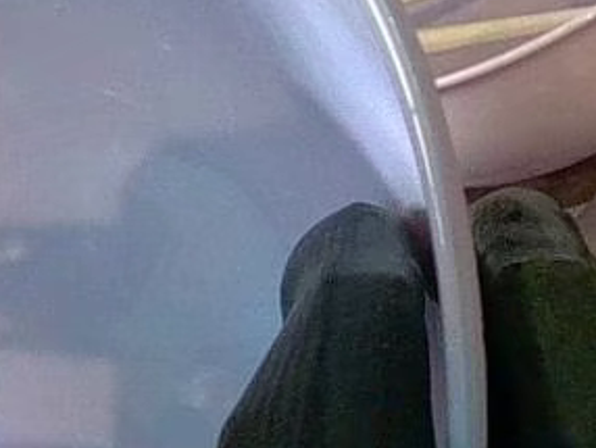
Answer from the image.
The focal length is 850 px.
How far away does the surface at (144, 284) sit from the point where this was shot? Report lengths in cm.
roughly 13cm
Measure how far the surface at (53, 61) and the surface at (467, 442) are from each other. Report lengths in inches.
roughly 3in
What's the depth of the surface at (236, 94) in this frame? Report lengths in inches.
roughly 4in
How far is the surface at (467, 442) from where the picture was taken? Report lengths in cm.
roughly 6cm
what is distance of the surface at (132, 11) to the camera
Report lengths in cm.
roughly 11cm
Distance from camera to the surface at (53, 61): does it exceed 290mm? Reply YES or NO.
NO
